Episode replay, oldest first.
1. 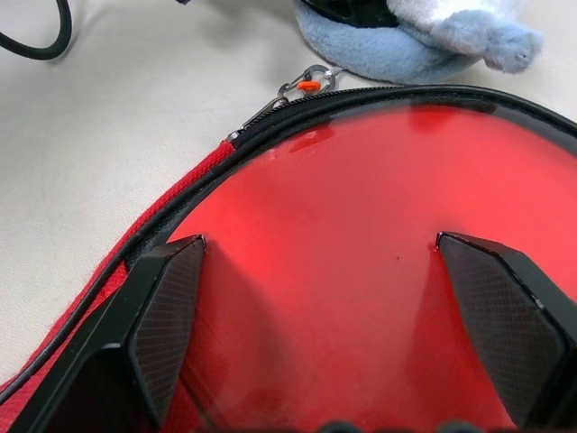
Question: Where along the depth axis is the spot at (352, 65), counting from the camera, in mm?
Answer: roughly 144 millimetres

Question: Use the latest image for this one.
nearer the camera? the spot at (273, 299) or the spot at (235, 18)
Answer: the spot at (273, 299)

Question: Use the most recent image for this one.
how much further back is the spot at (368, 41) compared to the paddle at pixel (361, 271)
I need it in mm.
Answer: roughly 38 millimetres

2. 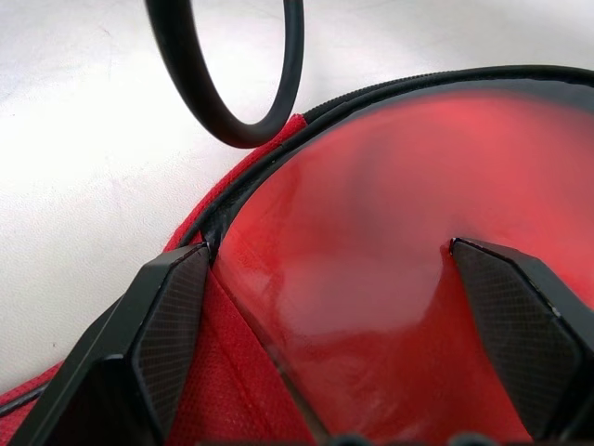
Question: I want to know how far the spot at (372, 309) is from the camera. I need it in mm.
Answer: roughly 92 millimetres

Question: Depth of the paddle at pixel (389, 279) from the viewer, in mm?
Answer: roughly 96 millimetres

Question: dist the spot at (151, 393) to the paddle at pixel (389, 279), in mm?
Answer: roughly 62 millimetres

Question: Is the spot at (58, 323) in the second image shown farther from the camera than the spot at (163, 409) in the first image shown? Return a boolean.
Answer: true

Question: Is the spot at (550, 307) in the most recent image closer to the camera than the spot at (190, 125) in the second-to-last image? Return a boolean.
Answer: true

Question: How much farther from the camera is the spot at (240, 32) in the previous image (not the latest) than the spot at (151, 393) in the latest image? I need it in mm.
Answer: 103 millimetres

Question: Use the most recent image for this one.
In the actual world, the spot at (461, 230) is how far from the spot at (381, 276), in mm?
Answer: roughly 29 millimetres

